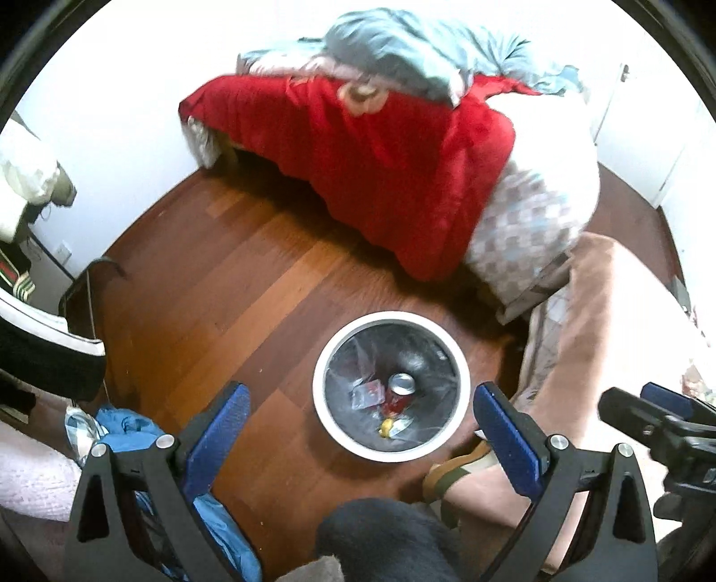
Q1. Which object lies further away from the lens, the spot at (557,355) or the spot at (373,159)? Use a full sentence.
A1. Of the spot at (557,355) and the spot at (373,159), the more remote from the camera is the spot at (373,159).

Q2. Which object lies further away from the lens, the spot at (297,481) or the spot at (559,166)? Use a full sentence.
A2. Of the spot at (297,481) and the spot at (559,166), the more remote from the camera is the spot at (297,481).

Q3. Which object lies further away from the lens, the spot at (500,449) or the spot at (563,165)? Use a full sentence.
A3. Of the spot at (500,449) and the spot at (563,165), the more remote from the camera is the spot at (563,165).

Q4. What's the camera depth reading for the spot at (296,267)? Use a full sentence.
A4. In this image, the depth of the spot at (296,267) is roughly 866 millimeters.

